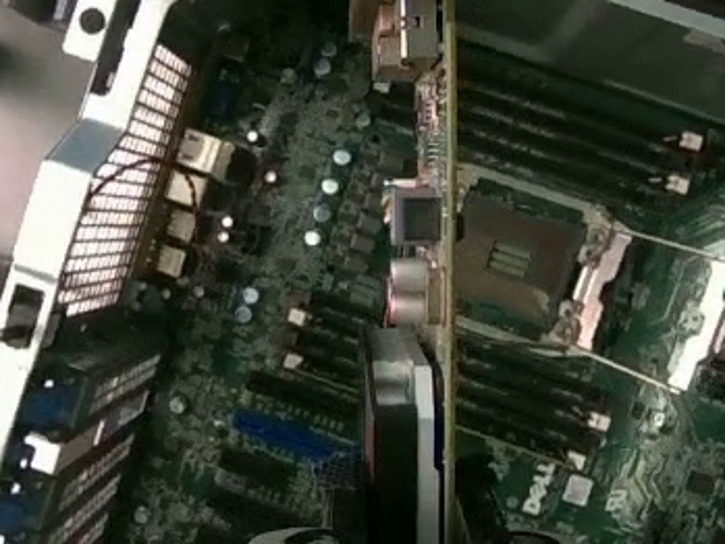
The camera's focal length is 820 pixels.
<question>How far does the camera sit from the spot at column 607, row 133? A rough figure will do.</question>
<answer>The depth is 39 centimetres.</answer>
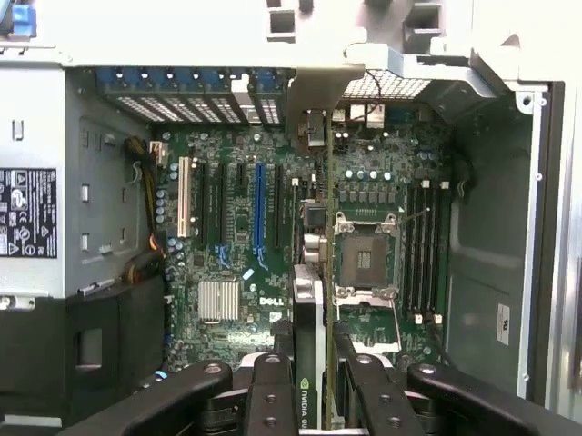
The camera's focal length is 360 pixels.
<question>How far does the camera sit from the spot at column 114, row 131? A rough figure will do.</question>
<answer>The depth is 32 centimetres.</answer>
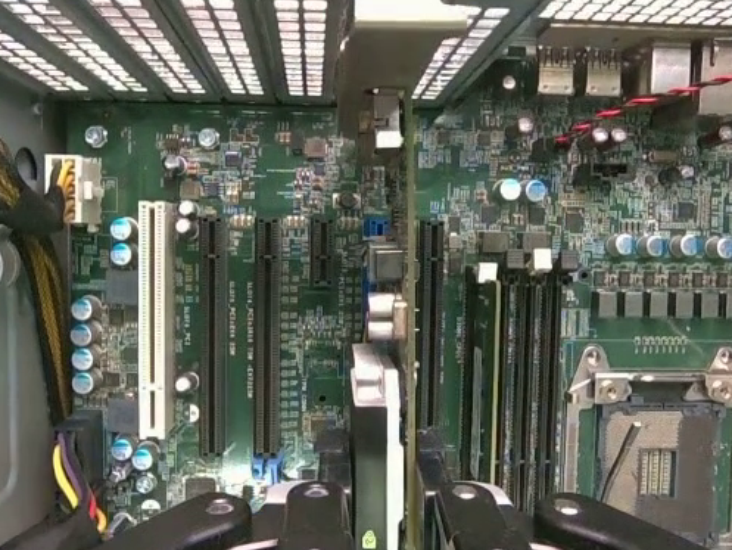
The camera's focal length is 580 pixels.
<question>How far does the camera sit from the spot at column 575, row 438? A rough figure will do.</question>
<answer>The depth is 24 centimetres.</answer>
